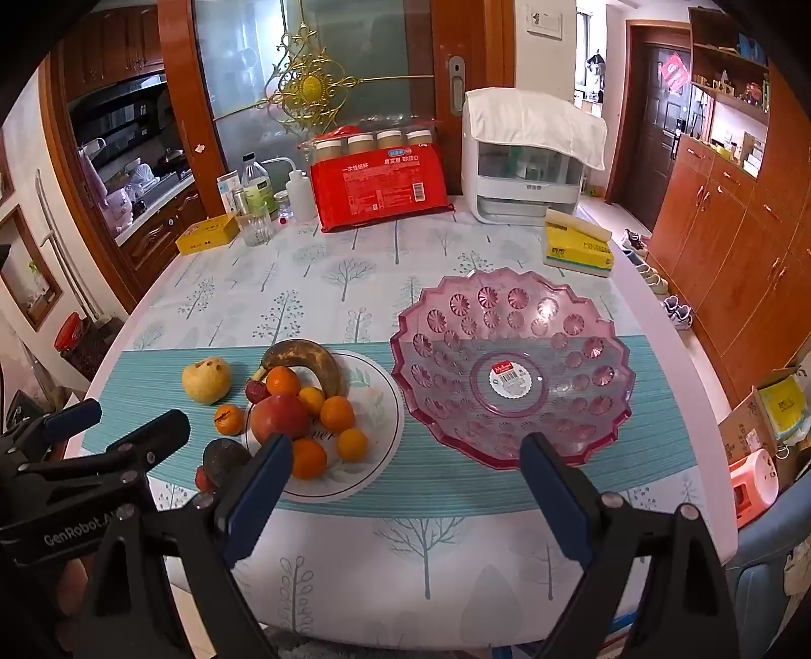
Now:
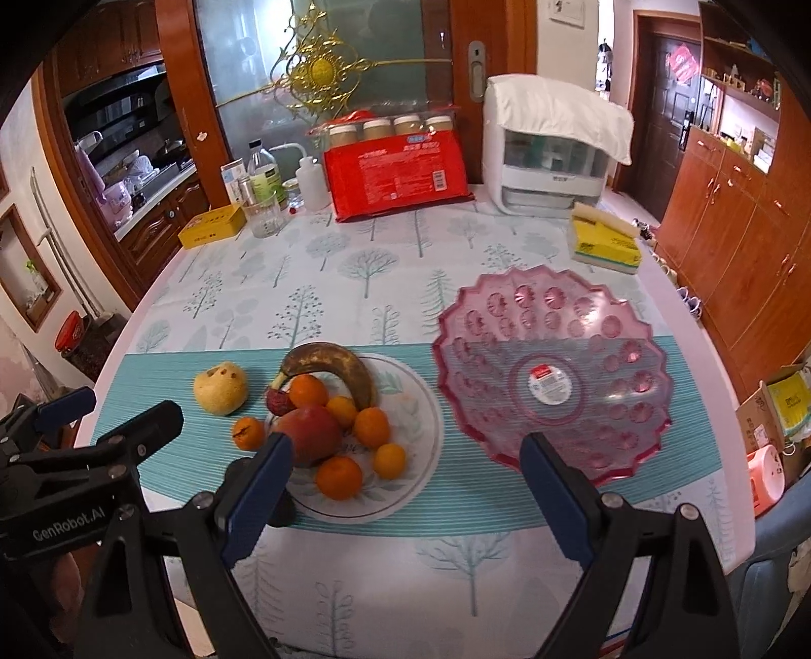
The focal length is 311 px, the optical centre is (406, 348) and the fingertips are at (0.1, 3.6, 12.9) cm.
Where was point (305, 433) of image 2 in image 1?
[277, 419]
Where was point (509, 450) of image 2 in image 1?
[466, 440]
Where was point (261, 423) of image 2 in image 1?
[241, 411]
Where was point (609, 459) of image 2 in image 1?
[564, 449]
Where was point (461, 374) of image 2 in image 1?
[419, 367]
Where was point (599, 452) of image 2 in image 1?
[556, 442]
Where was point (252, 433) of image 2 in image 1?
[232, 419]
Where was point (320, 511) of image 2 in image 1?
[287, 490]
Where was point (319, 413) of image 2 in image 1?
[291, 402]
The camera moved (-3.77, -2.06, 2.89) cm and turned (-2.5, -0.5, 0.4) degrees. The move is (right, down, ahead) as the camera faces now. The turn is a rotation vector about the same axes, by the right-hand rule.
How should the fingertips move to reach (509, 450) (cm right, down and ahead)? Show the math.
In image 1: (466, 440)
Lens distortion: too large to triangulate
Depth by eye ≈ 23.9 cm
Right of the camera ≈ 8.6 cm
Down from the camera ≈ 8.5 cm
Offset = (right, down, depth) − fingertips = (8.6, 8.5, 23.9) − (0.1, 3.6, 12.9) = (8.5, 4.9, 11.0) cm
Is that point where the fingertips would close? no
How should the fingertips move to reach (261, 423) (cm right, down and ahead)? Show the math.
In image 1: (241, 411)
Lens distortion: large, but it mostly cancels out here
Corrected for the turn = (241, 411) rotated by (2.5, 0.5, -0.4) degrees = (246, 398)
Shift in y = 398 − 423 = -25 px
Pixels from centre = 398 − 348 = 50 px
Depth = (focal length × move down − pixels from centre × move ahead) / shift = (311 × (-2.06) − 50 × 2.89) / (-25) = (-640.66 − 144.5) / (-25) = -785.16 / (-25) = 31.4 cm
Right of the camera ≈ -16.3 cm
Down from the camera ≈ 8.3 cm
Offset = (right, down, depth) − fingertips = (-16.3, 8.3, 31.4) − (0.1, 3.6, 12.9) = (-16.4, 4.7, 18.5) cm
Is that point where the fingertips would close? no
